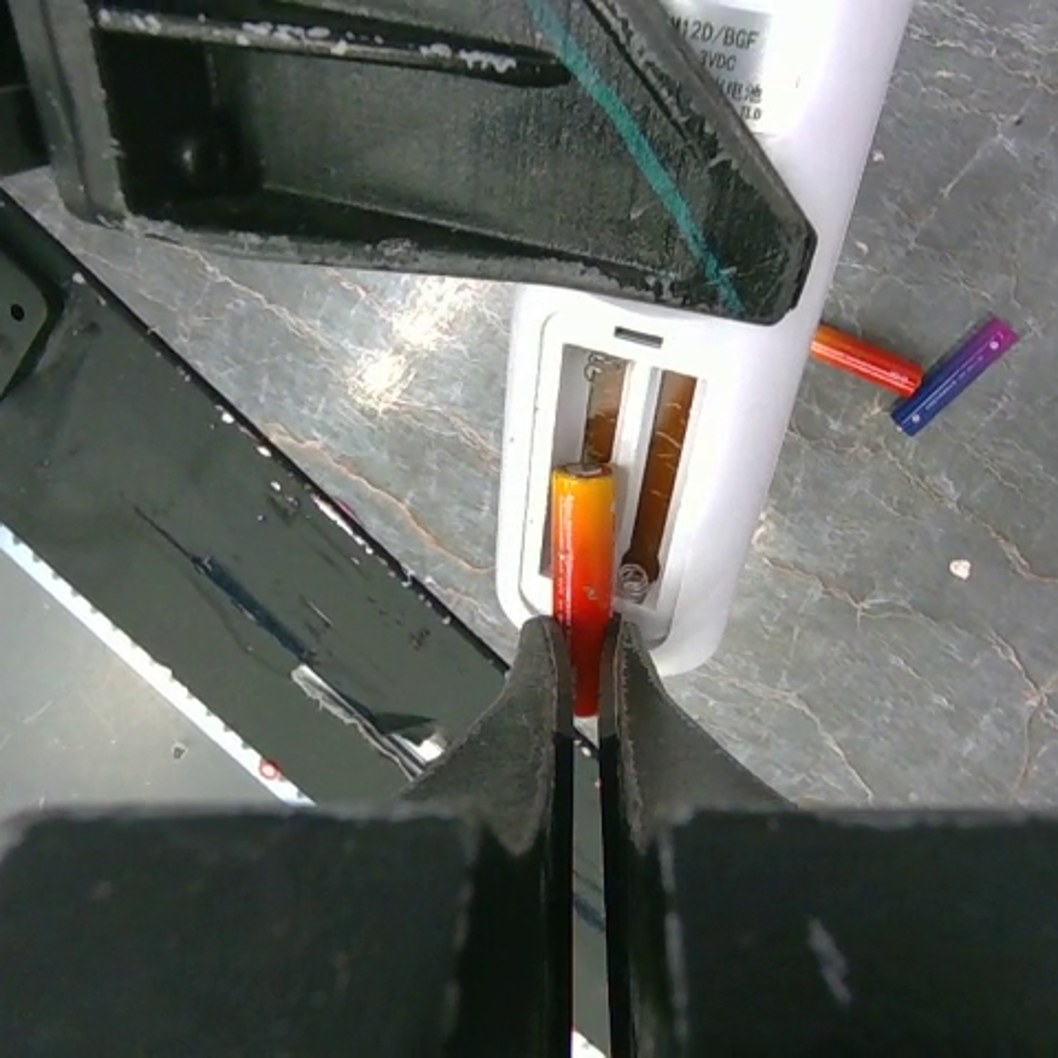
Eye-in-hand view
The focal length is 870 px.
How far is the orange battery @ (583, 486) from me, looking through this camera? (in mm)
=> The camera sees the orange battery @ (583, 486) at a depth of 133 millimetres.
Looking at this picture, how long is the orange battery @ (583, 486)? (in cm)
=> The physical length of the orange battery @ (583, 486) comes to roughly 4.3 centimetres.
